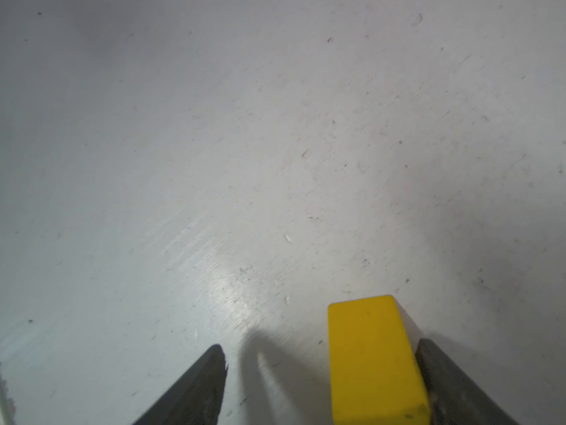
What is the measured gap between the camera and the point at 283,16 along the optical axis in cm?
14.7

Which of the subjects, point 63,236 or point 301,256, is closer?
point 301,256

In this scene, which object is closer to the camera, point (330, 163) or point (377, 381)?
point (377, 381)

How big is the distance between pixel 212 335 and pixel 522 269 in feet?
0.441

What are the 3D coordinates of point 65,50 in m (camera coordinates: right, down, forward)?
(-0.140, -0.099, 0.183)

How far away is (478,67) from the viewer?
0.110 metres

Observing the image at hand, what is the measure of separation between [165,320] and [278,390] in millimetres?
60

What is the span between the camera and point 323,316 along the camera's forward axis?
0.323ft

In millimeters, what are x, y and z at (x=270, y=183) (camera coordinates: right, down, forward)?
(-5, -13, 121)

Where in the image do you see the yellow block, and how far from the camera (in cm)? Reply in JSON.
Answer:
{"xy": [374, 362], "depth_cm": 7.8}

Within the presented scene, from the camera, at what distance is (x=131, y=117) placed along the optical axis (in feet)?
0.506

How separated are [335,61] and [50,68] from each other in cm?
18.6

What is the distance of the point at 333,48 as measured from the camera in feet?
0.437

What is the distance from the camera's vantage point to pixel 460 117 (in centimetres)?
10.5

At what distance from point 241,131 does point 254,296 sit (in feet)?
0.267

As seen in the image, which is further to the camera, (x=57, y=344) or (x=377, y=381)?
(x=57, y=344)

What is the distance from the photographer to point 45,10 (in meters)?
0.199

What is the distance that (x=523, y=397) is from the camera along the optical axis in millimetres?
73
